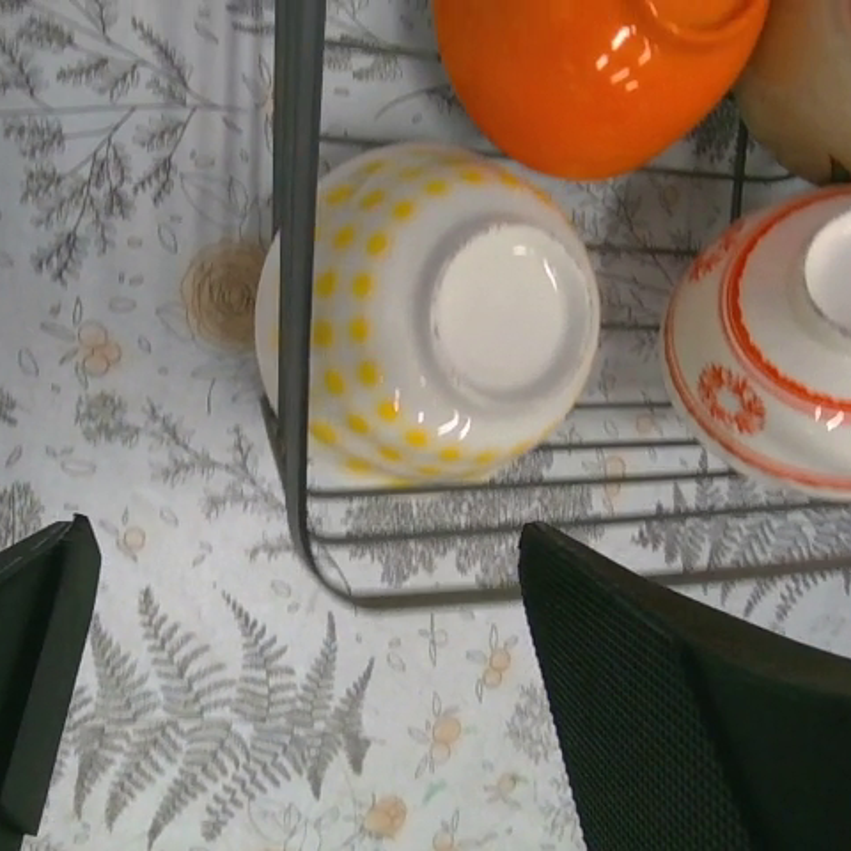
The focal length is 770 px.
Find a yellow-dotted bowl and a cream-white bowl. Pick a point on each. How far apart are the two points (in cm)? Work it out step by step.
Yellow-dotted bowl: at (452, 311), depth ≈ 21.2 cm
Cream-white bowl: at (850, 332), depth ≈ 22.1 cm
Offset across the image ≈ 11.8 cm
Depth offset = 22.1 − 21.2 = 0.9 cm
Straight-line distance = √(offset across the image² + depth offset²) = √(11.8² + 0.9²) = 11.8 cm
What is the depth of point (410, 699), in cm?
31.3
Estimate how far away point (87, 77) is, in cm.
24.6
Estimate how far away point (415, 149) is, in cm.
23.7
